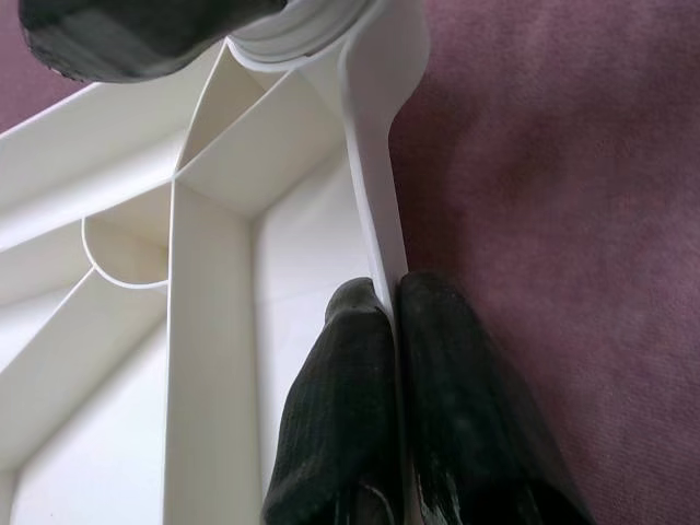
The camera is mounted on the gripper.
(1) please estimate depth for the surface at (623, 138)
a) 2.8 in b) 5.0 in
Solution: b
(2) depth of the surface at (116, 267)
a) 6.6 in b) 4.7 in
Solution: a
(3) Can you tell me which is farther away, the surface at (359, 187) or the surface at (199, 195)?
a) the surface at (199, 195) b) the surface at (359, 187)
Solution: a
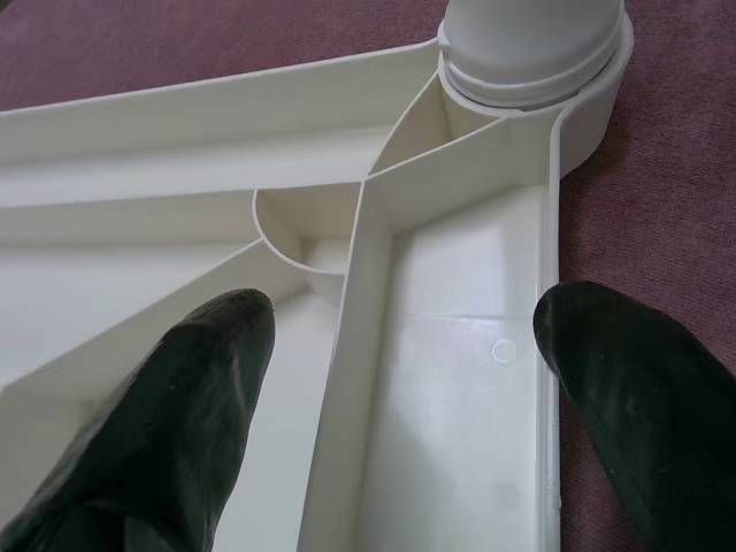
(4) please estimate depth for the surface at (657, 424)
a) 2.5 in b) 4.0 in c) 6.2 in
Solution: a
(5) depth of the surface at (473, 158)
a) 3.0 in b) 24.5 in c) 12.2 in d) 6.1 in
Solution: d
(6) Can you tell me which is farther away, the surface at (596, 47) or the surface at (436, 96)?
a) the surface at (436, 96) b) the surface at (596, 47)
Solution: a
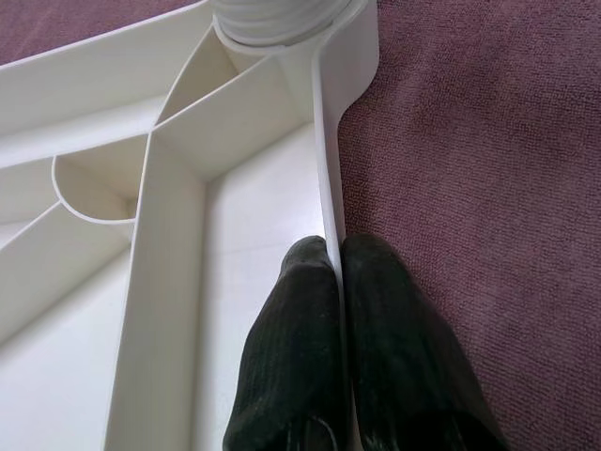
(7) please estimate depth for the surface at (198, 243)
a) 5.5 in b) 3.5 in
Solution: a
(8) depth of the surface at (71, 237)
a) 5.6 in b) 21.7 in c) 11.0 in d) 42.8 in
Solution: a
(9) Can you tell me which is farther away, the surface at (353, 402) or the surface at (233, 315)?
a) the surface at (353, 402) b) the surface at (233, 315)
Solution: b
